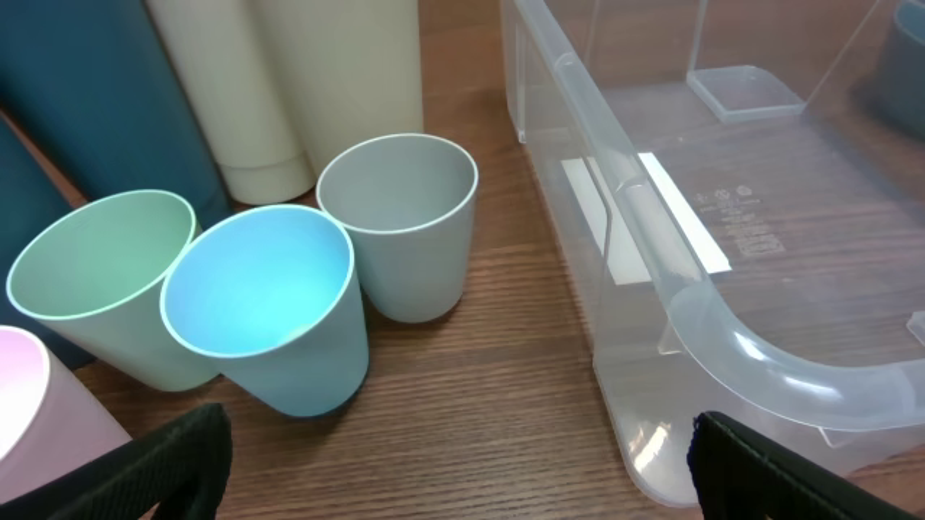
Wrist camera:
Checking alignment with the blue bowl located at (x=262, y=305): does the arm go left or right?
Answer:
left
Please report the distance between the fingertips and the container located at (x=730, y=175). I need it in cm. Just the number.
Answer:
32.5
how far do the fingers have to go forward to get to the blue bowl located at (x=262, y=305)
I need it in cm. Just the number.
Answer:
12.7
